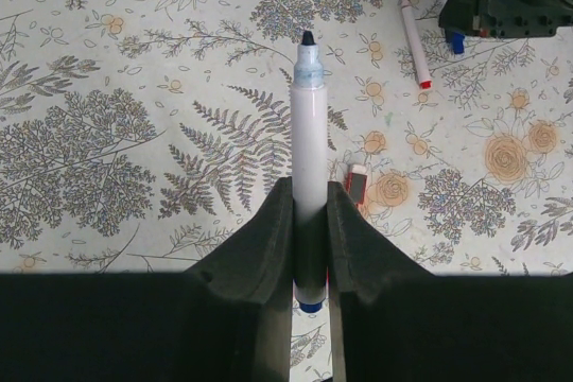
how long the white pen at (x=307, y=87) is (m)? Roughly is fine.
Answer: Approx. 0.07 m.
What depth would a depth sensor at the camera report for the white pen at (x=307, y=87) (m)? Roughly is fine.
Answer: Approx. 0.11 m.
